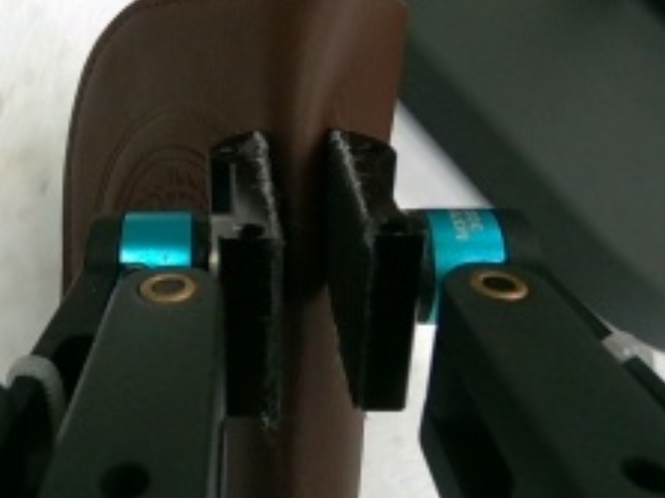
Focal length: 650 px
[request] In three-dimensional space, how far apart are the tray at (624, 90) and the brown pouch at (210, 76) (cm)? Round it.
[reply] 22 cm
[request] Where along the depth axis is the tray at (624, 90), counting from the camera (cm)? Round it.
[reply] 27 cm
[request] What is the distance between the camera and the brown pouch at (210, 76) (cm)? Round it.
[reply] 11 cm
